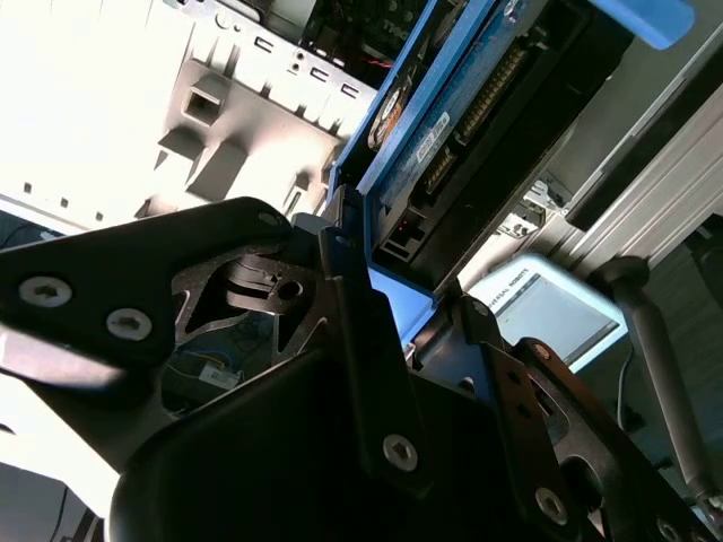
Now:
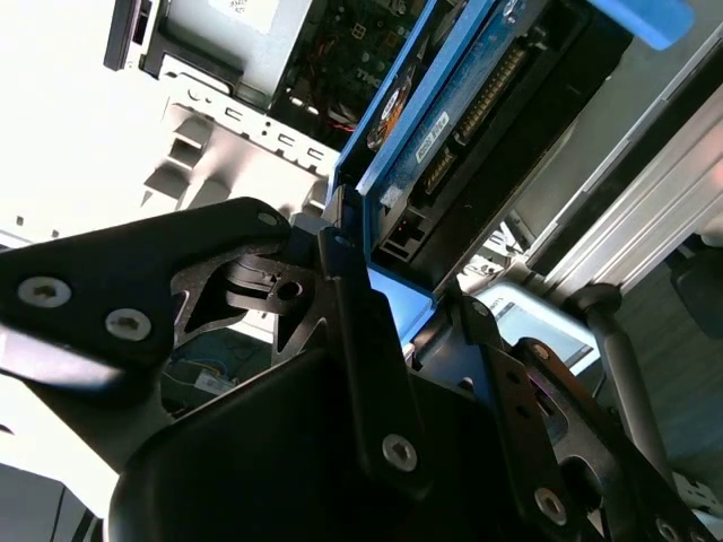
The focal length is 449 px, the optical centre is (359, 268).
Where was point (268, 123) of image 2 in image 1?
[300, 55]
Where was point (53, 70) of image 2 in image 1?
[64, 22]
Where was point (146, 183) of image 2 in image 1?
[160, 143]
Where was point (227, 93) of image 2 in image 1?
[258, 20]
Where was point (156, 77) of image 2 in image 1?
[182, 2]
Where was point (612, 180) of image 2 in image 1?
[663, 122]
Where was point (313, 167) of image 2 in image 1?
[335, 127]
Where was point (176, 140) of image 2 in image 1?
[194, 95]
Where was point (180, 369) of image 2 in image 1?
[184, 362]
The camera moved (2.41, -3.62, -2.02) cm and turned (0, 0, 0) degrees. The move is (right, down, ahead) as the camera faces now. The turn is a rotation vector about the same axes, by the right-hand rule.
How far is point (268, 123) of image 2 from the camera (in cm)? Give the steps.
Same point in image 1: (300, 55)
Lens distortion: small
With the camera's turn undone = (300, 55) rotated by (0, 0, 0) degrees = (300, 55)
Shift in y = 55 - 123 = -68 px
Pixels from centre = 55 - 268 = -213 px
Depth = (focal length * move down - pixels from centre * move ahead) / shift = (449 * (-3.62) - (-213) * (-2.02)) / (-68) = (-1625.38 - 430.26) / (-68) = -2055.64 / (-68) = 30.2 cm
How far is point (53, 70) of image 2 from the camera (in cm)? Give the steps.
Same point in image 1: (64, 22)
Lens distortion: small
With the camera's turn undone = (64, 22) rotated by (0, 0, 0) degrees = (64, 22)
Shift in y = 22 - 70 = -48 px
Pixels from centre = 22 - 268 = -246 px
Depth = (focal length * move down - pixels from centre * move ahead) / shift = (449 * (-3.62) - (-246) * (-2.02)) / (-48) = (-1625.38 - 496.92) / (-48) = -2122.3 / (-48) = 44.2 cm
